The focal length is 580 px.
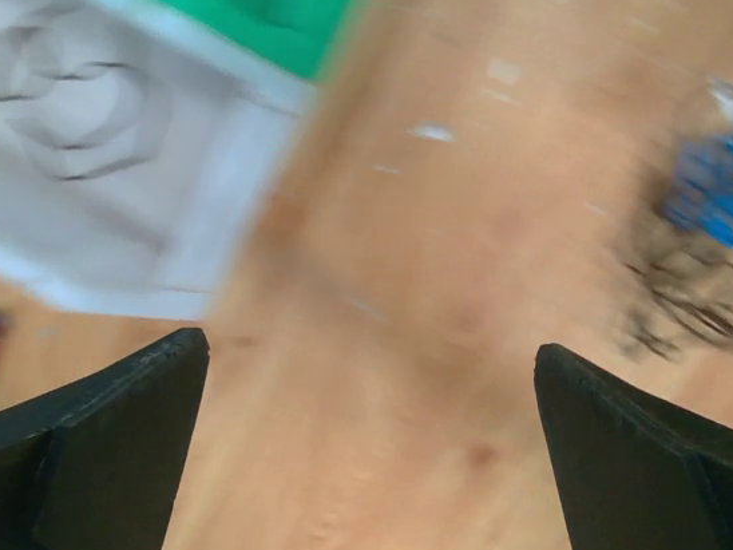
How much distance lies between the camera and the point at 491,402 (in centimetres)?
30.5

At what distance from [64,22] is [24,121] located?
0.173ft

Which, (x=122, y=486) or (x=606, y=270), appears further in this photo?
(x=606, y=270)

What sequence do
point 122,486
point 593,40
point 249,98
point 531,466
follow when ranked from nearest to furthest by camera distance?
point 122,486
point 249,98
point 593,40
point 531,466

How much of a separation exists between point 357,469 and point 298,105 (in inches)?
7.70

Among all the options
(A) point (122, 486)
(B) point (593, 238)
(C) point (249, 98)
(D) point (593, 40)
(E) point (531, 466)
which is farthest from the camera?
(E) point (531, 466)

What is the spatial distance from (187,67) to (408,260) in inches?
5.54

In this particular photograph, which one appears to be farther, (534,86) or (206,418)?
(206,418)

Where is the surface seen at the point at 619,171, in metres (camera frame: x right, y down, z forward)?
(0.121, -0.049, 0.273)

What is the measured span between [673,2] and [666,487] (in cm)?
25.0

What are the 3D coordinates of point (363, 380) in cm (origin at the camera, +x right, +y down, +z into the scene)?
(-0.2, 5.6, 30.7)

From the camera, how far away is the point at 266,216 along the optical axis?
0.957 feet

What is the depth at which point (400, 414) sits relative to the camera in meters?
0.310

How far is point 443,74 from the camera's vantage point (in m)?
0.270

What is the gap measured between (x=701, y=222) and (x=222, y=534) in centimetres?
30.9

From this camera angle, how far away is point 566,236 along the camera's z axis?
0.926 feet

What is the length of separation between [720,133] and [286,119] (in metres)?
0.200

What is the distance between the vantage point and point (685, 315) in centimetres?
28.6

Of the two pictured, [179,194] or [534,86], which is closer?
[534,86]

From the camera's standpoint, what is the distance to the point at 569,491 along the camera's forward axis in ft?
0.395

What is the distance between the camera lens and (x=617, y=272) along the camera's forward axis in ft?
0.933

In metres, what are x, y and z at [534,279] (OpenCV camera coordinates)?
(0.084, 0.002, 0.288)

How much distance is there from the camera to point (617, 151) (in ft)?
0.891
